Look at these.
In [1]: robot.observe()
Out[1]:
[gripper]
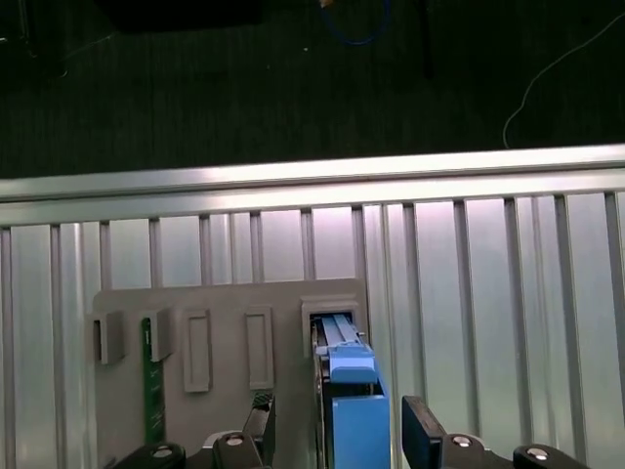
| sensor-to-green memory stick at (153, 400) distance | 27.3cm |
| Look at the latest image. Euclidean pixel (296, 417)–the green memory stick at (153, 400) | 10.3cm |
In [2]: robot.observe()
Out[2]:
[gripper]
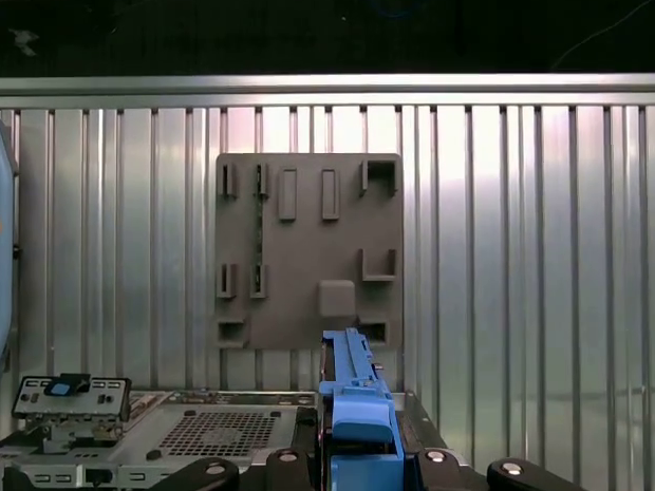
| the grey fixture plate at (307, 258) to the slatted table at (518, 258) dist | 23.8cm |
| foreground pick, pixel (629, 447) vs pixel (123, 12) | pixel (629, 447) |
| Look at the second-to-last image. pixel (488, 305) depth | 29.8cm |
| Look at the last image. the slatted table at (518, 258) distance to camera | 47.1cm |
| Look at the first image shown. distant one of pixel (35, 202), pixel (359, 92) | pixel (359, 92) |
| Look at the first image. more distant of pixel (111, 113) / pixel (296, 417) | pixel (111, 113) |
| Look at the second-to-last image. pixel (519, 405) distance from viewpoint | 29.5cm |
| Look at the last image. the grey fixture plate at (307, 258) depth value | 46.0cm |
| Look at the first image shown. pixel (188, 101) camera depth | 109.7cm |
